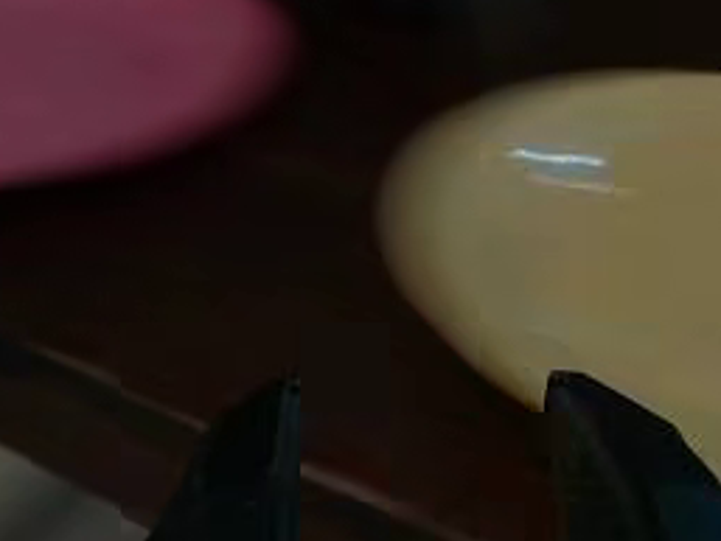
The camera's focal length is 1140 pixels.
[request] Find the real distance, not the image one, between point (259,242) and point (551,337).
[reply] ~9.2 cm
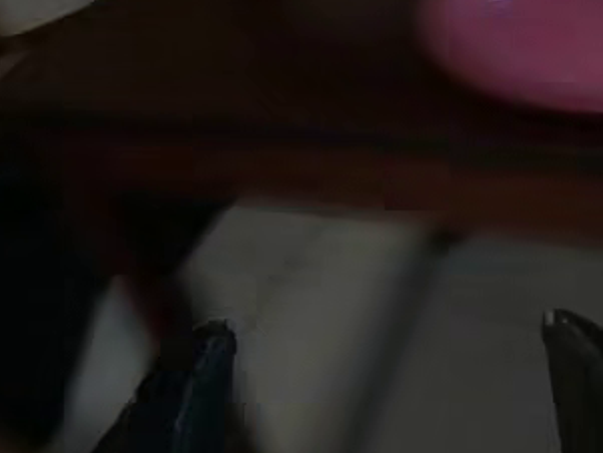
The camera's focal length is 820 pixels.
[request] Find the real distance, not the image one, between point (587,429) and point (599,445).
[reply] ~0.4 cm
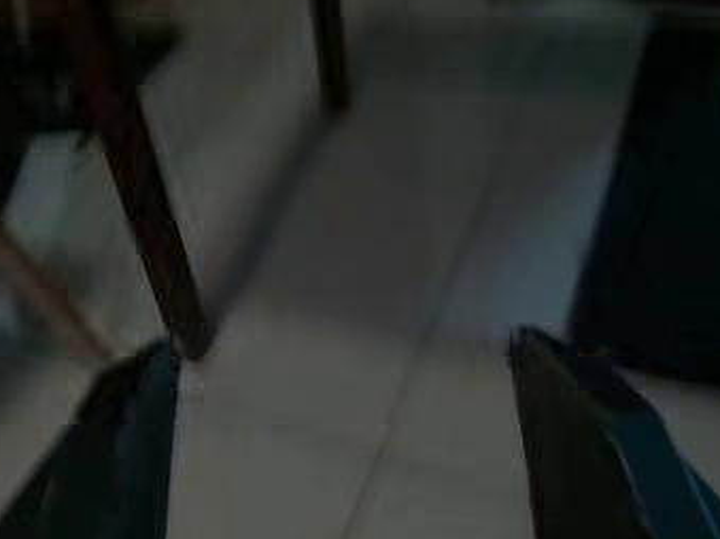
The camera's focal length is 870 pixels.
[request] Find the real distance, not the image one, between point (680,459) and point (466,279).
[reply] ~107.4 cm
